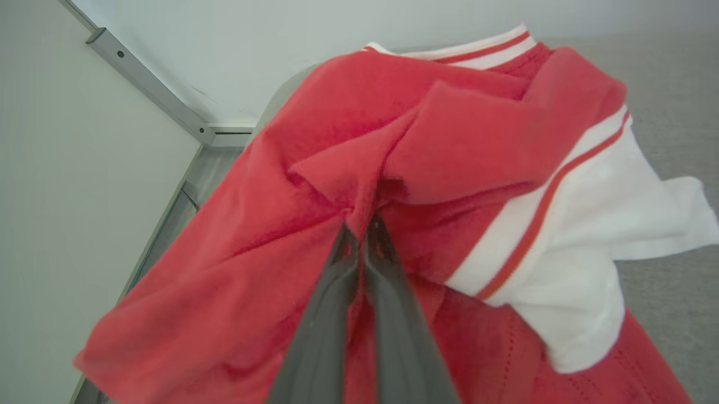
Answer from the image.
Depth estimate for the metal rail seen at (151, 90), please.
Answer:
I'd say 57.8cm.
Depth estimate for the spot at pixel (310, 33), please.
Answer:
I'd say 43.4cm.
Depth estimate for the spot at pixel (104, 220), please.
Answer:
I'd say 56.0cm.
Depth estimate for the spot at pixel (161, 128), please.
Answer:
I'd say 62.5cm.
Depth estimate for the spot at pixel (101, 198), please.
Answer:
I'd say 54.6cm.
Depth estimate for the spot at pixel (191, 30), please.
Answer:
I'd say 47.8cm.
